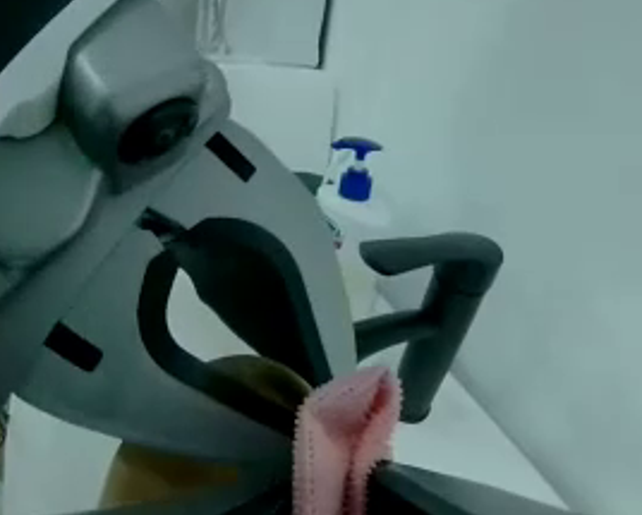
What distance is the point at <319, 331> from the camera at?
A) 5.2 in B) 7.3 in C) 3.7 in
A) 5.2 in
Which is at less depth: the point at <130, 245> or the point at <427, 173>?
A) the point at <130, 245> B) the point at <427, 173>
A) the point at <130, 245>
what depth is the point at <77, 101> at
A) 2.7 in B) 1.8 in
A) 2.7 in
Need depth of the point at <355, 211> from the camera.
A) 8.7 in B) 20.5 in C) 13.4 in
C) 13.4 in
Is the point at <595, 87> less than 3 in from the camera?
A) Yes B) No
B) No
